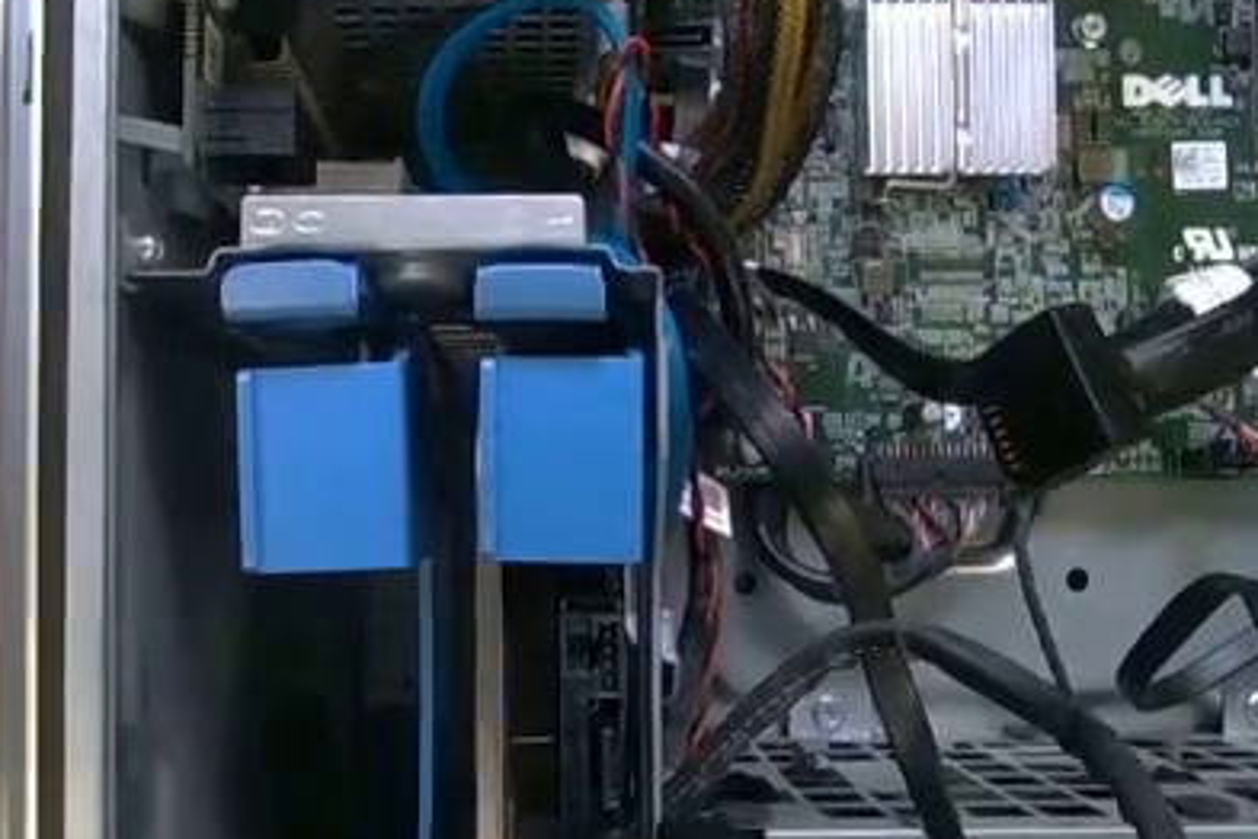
Give a pixel on the motherboard, and its distance along the optical axis in centimeters. Answer: (1035,225), 29.5cm
